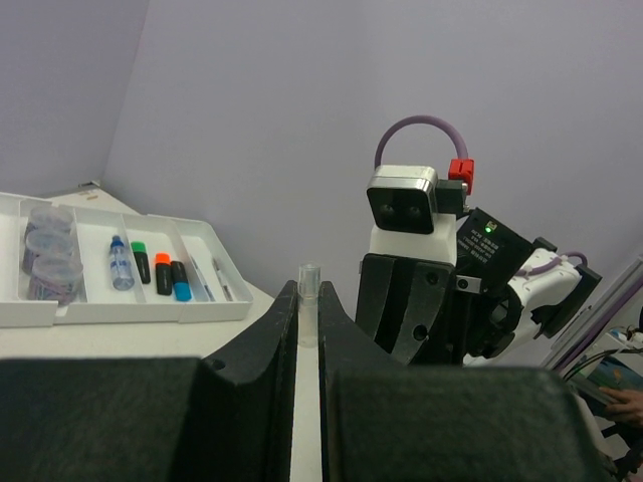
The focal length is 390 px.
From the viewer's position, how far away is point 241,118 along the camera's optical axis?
0.789 m

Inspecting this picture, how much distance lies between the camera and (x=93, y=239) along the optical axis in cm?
70.3

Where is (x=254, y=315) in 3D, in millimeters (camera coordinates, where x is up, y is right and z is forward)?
(-137, -139, 745)

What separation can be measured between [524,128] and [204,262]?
2.138 feet

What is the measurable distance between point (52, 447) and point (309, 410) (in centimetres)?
62.8

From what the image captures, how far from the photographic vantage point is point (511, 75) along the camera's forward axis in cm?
63.9

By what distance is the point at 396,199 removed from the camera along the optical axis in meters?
0.243

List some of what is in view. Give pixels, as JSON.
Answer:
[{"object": "clear cap", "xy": [308, 299]}]

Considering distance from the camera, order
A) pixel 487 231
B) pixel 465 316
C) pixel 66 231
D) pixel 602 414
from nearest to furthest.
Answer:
pixel 465 316
pixel 487 231
pixel 66 231
pixel 602 414

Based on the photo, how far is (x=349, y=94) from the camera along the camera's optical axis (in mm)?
719

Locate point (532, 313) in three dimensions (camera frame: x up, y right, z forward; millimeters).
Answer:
(-95, 278, 527)

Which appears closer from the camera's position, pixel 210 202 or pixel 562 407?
pixel 562 407

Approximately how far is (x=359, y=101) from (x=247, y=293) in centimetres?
41.2

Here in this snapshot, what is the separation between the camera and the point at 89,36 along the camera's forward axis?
690mm

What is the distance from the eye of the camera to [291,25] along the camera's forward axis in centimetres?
71.4

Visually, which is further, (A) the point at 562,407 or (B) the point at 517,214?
(B) the point at 517,214

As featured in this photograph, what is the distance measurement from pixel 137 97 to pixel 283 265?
19.00 inches

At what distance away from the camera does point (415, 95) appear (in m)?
0.688
